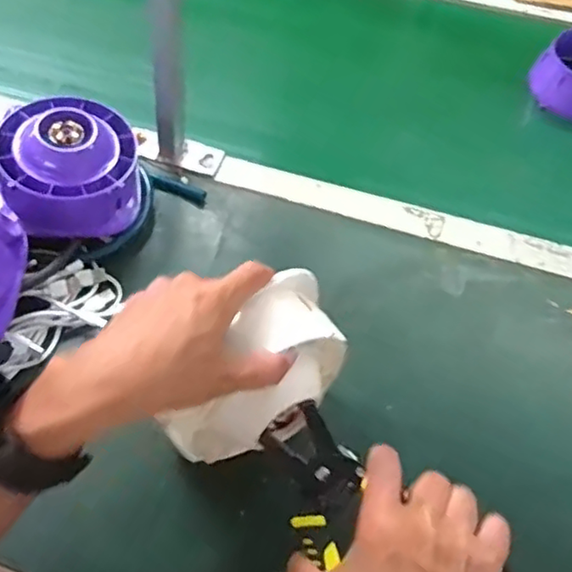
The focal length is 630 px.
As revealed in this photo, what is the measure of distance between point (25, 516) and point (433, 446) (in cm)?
31.5

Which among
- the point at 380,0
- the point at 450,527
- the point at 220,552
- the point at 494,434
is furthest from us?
the point at 380,0

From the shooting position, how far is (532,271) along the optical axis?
63.2 centimetres

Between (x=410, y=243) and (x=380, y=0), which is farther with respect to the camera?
(x=380, y=0)

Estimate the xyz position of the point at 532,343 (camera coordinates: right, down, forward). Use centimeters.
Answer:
(21.4, 4.9, 58.5)

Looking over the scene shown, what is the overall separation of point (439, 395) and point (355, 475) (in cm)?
15.6

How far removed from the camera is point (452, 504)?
15.49 inches

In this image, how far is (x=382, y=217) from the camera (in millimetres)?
641

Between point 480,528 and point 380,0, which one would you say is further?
point 380,0

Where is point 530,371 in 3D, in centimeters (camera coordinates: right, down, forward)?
(20.5, 7.1, 56.8)

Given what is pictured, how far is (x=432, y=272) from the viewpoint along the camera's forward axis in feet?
2.019

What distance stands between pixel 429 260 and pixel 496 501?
22.0 cm

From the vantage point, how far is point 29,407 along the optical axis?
32.1 cm

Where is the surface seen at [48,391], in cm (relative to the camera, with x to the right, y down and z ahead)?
(-12.6, 5.6, 32.4)

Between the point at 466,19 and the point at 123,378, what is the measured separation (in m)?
0.938

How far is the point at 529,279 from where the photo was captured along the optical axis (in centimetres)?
62.5

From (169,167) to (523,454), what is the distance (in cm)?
41.7

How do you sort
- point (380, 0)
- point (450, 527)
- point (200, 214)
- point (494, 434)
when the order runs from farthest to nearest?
point (380, 0), point (200, 214), point (494, 434), point (450, 527)

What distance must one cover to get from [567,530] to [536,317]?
18.1 cm

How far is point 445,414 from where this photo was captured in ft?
1.772

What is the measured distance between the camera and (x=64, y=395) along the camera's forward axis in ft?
1.055

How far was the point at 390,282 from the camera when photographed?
0.601 metres

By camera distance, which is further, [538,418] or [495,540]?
[538,418]
